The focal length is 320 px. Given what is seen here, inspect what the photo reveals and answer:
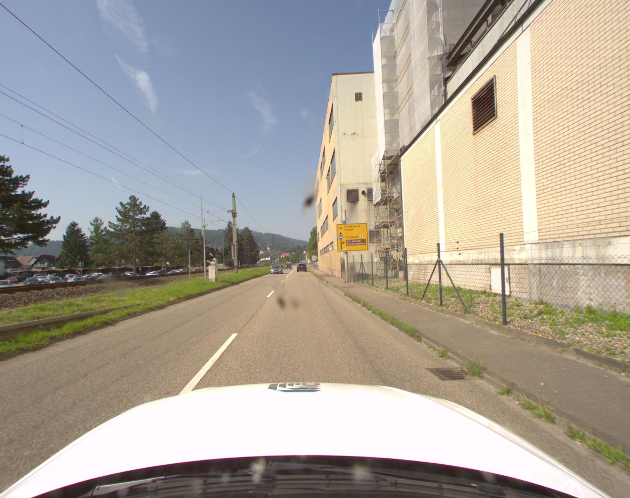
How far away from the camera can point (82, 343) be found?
636cm

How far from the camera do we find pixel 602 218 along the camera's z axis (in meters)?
6.60

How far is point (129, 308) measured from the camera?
10224 mm

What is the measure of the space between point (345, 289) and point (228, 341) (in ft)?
40.2

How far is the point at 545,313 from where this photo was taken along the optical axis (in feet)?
23.3

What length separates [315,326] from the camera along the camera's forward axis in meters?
8.05

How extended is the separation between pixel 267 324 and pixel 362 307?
4.13 meters

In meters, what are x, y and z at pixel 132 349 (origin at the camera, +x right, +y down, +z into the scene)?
(-3.58, 1.92, 5.81)

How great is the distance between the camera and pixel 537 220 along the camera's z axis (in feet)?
27.2

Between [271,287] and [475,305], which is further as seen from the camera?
[271,287]

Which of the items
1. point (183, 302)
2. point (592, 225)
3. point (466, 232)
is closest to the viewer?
point (592, 225)

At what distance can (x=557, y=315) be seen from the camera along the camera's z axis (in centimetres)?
692

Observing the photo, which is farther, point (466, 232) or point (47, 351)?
point (466, 232)

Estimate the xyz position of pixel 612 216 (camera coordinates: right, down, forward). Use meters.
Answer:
(5.46, -0.58, 6.37)

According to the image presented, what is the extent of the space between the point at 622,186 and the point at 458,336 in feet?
12.7

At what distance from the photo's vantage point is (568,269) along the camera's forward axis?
745 cm

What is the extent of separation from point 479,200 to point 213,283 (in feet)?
56.1

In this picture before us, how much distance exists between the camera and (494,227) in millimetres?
10040

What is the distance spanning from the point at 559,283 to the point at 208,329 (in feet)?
27.2

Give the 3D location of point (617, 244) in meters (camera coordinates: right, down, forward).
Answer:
(5.51, -0.07, 6.31)

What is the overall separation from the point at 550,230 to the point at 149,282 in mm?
19320

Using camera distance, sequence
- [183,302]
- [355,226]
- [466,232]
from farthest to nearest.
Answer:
[355,226] > [183,302] > [466,232]

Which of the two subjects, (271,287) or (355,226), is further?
(355,226)
